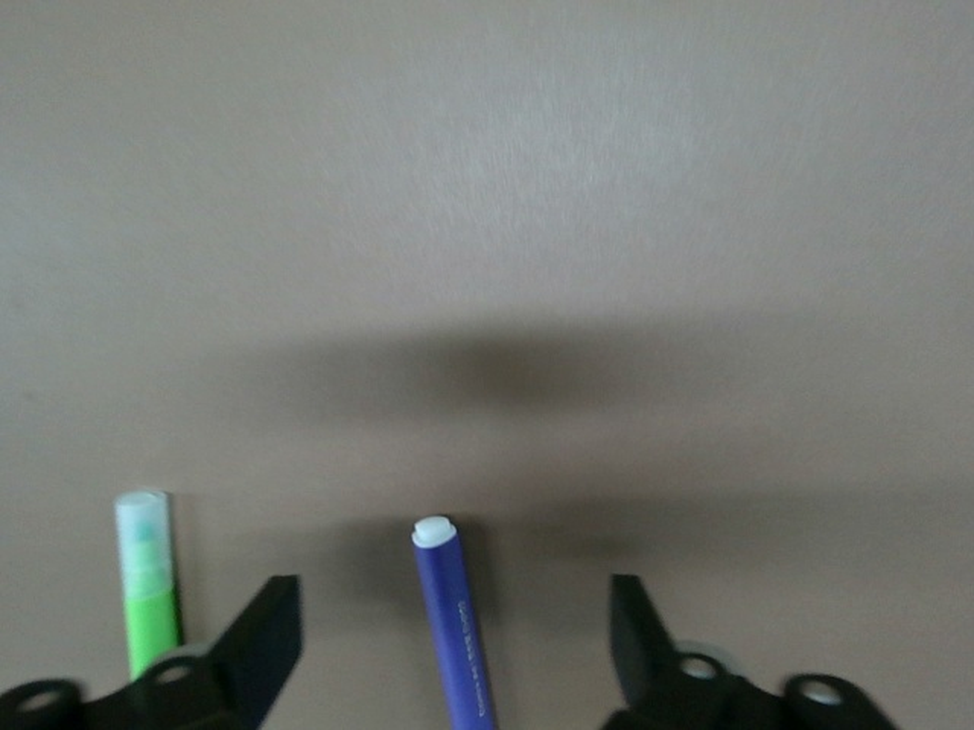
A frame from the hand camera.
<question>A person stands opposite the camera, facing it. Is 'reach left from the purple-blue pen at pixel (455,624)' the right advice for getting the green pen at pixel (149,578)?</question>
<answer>no</answer>
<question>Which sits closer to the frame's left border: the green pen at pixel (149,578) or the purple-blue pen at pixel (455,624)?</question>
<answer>the green pen</answer>
